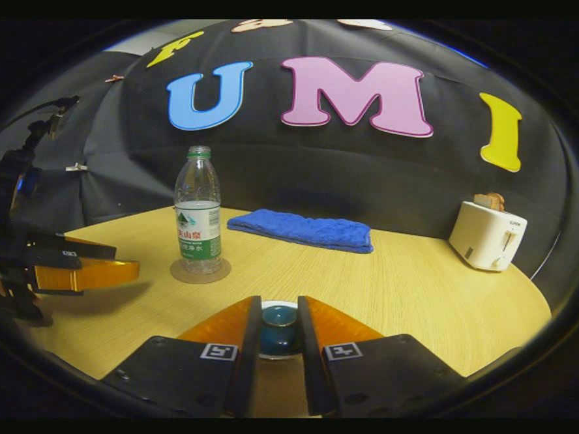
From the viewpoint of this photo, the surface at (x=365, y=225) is 56 centimetres away.
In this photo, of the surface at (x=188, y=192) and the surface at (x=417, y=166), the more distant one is the surface at (x=417, y=166).
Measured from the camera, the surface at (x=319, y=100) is 47 centimetres away.
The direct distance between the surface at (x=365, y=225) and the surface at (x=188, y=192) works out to 47 centimetres.
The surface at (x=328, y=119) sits 48 centimetres from the camera.
